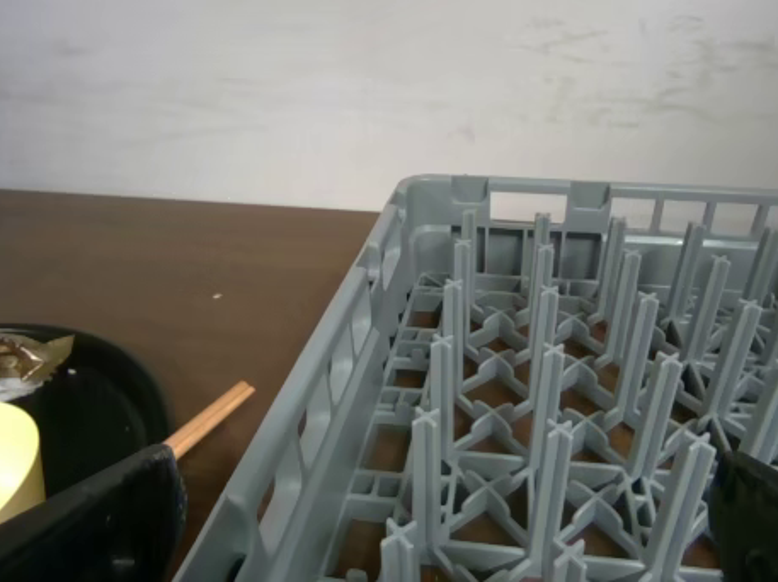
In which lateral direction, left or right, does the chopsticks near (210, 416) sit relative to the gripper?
left
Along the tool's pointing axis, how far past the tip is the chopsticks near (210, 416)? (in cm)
~17.2 cm
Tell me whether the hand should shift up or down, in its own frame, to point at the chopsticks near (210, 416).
down
